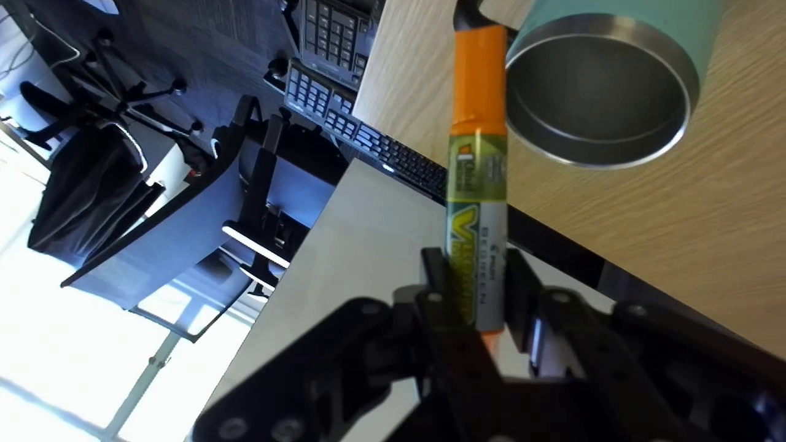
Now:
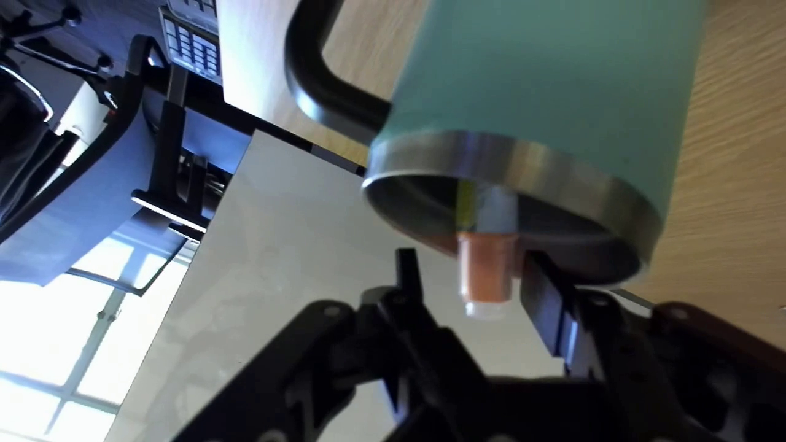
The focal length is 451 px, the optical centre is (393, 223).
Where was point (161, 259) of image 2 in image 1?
[214, 310]
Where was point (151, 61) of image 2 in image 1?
[252, 116]
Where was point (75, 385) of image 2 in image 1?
[117, 429]
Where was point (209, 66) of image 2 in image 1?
[317, 109]
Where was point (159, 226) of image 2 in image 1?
[220, 276]
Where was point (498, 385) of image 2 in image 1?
on the gripper
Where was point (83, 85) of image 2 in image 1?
[174, 146]
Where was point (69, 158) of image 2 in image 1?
[152, 209]
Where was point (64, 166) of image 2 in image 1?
[145, 214]
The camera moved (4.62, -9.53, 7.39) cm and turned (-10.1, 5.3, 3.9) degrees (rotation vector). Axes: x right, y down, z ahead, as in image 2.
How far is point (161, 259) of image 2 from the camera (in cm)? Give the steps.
Match in image 1: (214, 310)
Lens distortion: small
Without the rotation = (214, 310) rotated by (10.1, -5.3, -3.9) degrees = (172, 245)
Shift in y = 245 − 259 = -14 px
Pixels from centre = 245 − 223 = 22 px
Depth = (focal length × move down − pixels from centre × move ahead) ÷ shift = (451 × (-9.53) − 22 × 7.39) ÷ (-14) = (-4298.03 − 162.58) ÷ (-14) = -4460.61 ÷ (-14) = 318.6 cm
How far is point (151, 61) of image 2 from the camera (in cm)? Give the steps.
Match in image 1: (252, 116)
Lens distortion: small
Without the rotation = (252, 116) rotated by (10.1, -5.3, -3.9) degrees = (184, 34)
Shift in x = 184 − 151 = 33 px
Pixels from centre = 184 − 393 = -209 px
Depth = (focal length × move right − pixels from centre × move ahead) ÷ shift = (451 × 4.62 − (-209) × 7.39) ÷ 33 = (2083.62 − (-1544.51)) ÷ 33 = 3628.13 ÷ 33 = 109.9 cm
